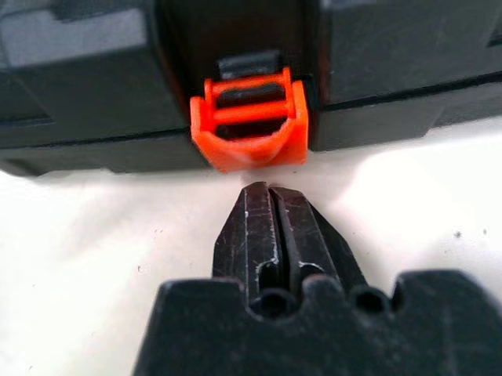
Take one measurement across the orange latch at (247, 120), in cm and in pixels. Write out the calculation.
Real size ~ 2.7 cm
Edge pixels: (191, 126), (307, 114)
Size in pixels = sqrt((307 - 191)**2 + (126 - 114)**2) = 117 px
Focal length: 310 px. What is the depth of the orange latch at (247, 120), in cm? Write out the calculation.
Depth = focal length * real size / size in pixels = 310 * 2.7 / 117 = 7.2 cm
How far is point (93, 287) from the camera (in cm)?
11.1
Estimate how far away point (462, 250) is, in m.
0.094
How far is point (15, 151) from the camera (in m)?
0.099
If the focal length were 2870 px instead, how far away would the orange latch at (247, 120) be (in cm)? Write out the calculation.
Depth = focal length * real size / size in pixels = 2870 * 2.7 / 117 = 66.2 cm
